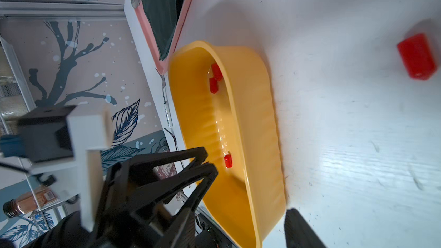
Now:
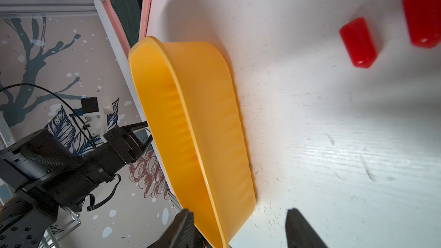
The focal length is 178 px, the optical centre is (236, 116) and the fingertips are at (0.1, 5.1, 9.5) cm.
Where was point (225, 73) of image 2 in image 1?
[265, 78]
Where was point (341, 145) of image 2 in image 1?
[386, 153]
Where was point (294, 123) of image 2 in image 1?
[336, 130]
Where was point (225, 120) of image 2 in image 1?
[262, 122]
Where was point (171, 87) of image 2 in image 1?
[203, 90]
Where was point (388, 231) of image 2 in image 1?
[435, 241]
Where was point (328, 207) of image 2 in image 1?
[367, 214]
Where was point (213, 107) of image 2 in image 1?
[255, 110]
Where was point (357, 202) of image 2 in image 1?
[401, 210]
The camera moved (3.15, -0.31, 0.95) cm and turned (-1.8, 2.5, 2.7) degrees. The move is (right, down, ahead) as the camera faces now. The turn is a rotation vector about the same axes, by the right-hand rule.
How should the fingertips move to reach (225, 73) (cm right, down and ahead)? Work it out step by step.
Match in image 1: (265, 78)
Lens distortion: small
Corrected for the turn = (265, 78) rotated by (1.8, -2.5, -2.7) degrees = (255, 71)
Parallax in x = 255 − 225 = 30 px
Pixels from centre = 255 − 236 = 19 px
Depth = (focal length × move right − pixels from centre × move ahead) ÷ parallax = (178 × 3.15 − 19 × 0.95) ÷ 30 = (560.7 − 18.05) ÷ 30 = 542.65 ÷ 30 = 18.1 cm
Right of the camera ≈ -1.2 cm
Down from the camera ≈ -4.1 cm
Offset = (right, down, depth) − fingertips = (-1.2, -4.1, 18.1) − (0.1, 5.1, 9.5) = (-1.3, -9.2, 8.6) cm
Between the fingers? no
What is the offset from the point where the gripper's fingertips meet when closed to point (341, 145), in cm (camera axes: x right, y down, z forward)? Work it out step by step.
Match in image 1: (386, 153)
Lens distortion: small
Corrected for the turn = (386, 153) rotated by (1.8, -2.5, -2.7) degrees = (374, 139)
Parallax in x = 374 − 341 = 33 px
Pixels from centre = 374 − 236 = 138 px
Depth = (focal length × move right − pixels from centre × move ahead) ÷ parallax = (178 × 3.15 − 138 × 0.95) ÷ 33 = (560.7 − 131.1) ÷ 33 = 429.6 ÷ 33 = 13.0 cm
Right of the camera = (x − centre x) × depth ÷ focal length = (341 − 236) × 13.0 ÷ 178 = 7.7 cm
Down from the camera = (y − centre y) × depth ÷ focal length = (145 − 116) × 13.0 ÷ 178 = 2.1 cm
Offset = (right, down, depth) − fingertips = (7.7, 2.1, 13.0) − (0.1, 5.1, 9.5) = (7.6, -3.0, 3.5) cm
Between the fingers? no
